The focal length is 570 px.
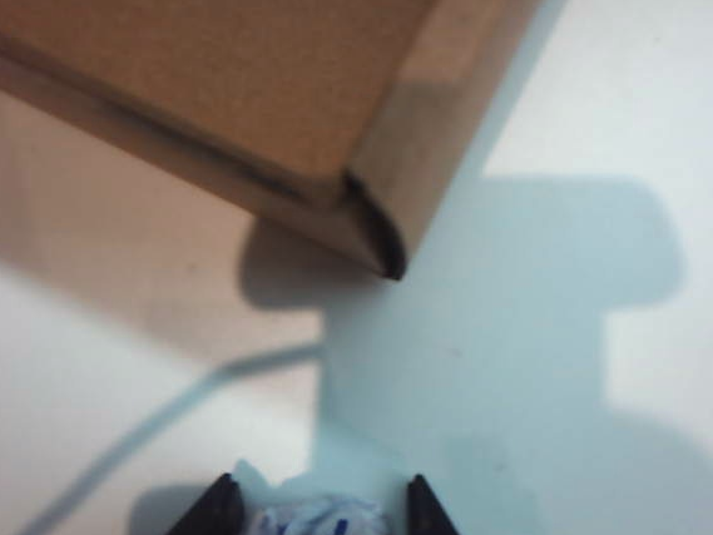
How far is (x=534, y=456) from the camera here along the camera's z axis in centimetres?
10.3

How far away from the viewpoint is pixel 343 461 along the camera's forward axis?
0.107 metres

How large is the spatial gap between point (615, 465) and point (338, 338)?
5.6 cm

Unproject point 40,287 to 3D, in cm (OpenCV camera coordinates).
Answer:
(-6.4, 0.4, 11.8)

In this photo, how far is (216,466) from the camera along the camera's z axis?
0.362ft

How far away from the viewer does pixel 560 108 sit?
10.9 cm

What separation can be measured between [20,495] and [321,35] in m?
0.108

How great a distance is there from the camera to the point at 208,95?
4.53 inches

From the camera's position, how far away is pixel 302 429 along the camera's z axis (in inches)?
4.29

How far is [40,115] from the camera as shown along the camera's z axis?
0.122 metres

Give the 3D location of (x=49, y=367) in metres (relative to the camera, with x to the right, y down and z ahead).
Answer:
(-0.061, 0.020, 0.116)

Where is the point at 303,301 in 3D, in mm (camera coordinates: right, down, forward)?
(-10, 7, 111)

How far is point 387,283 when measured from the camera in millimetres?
109

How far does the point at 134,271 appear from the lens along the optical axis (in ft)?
0.381

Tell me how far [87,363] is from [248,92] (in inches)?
2.47

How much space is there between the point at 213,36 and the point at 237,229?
0.127ft

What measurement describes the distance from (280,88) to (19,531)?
101 mm

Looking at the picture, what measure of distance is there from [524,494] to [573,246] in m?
0.047
